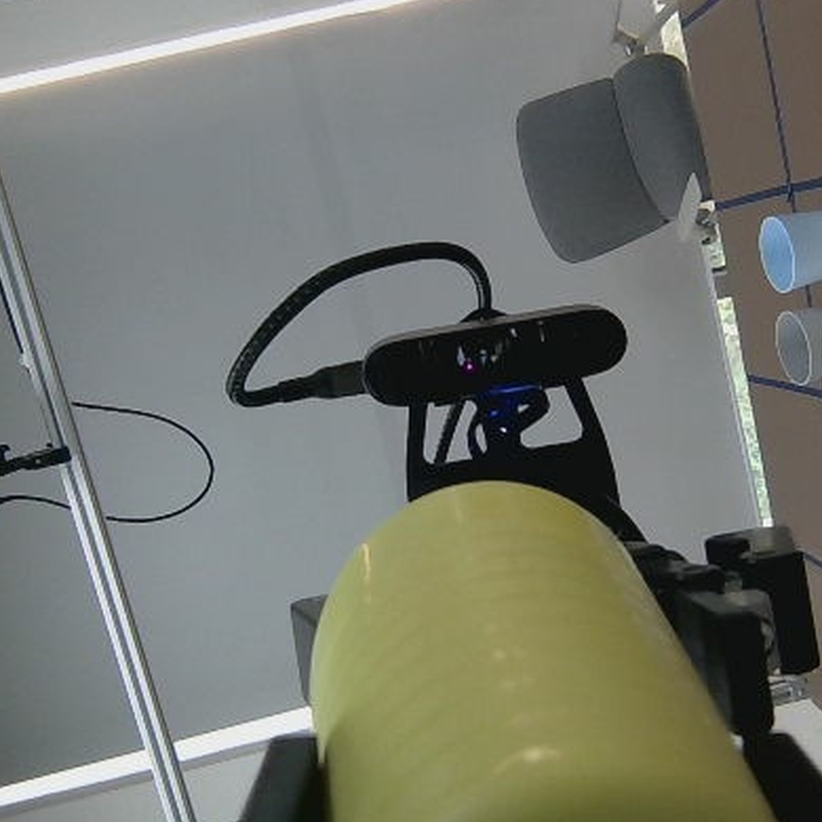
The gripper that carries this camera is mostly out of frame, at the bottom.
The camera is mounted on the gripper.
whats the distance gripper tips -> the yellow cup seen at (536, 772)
Around 5.0 centimetres to the yellow cup seen at (536, 772).
